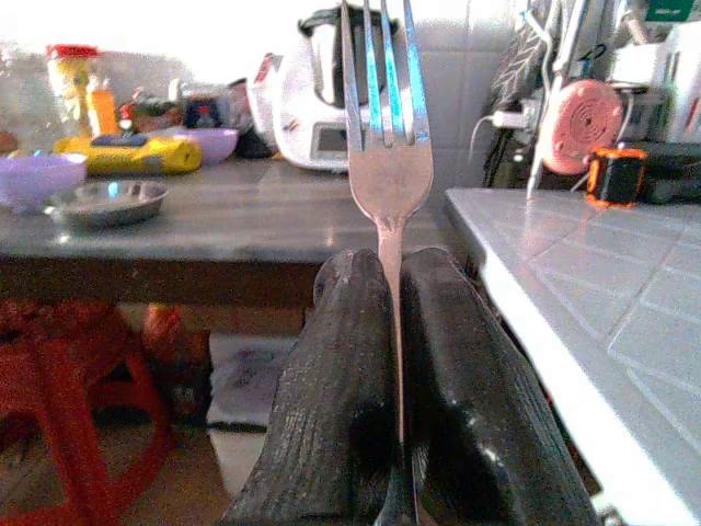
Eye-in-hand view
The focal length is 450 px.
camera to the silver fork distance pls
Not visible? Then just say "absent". 4.8 inches
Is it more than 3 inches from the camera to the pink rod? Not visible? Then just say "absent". absent
